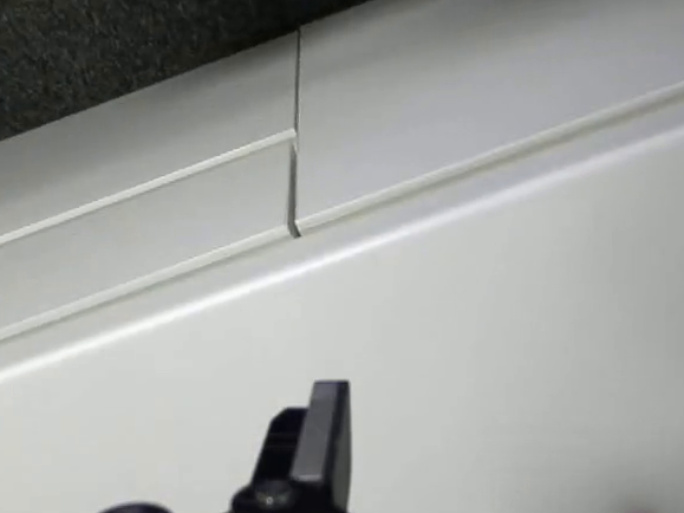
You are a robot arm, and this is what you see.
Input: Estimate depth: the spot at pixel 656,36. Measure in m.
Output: about 0.451 m
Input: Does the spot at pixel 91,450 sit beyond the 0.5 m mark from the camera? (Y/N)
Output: N
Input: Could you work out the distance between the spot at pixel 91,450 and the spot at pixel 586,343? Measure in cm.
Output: about 21.6 cm
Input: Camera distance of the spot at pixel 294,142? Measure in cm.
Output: about 54.7 cm
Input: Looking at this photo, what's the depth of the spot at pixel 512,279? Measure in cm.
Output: about 35.1 cm
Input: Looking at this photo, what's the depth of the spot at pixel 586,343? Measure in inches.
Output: about 14.3 in
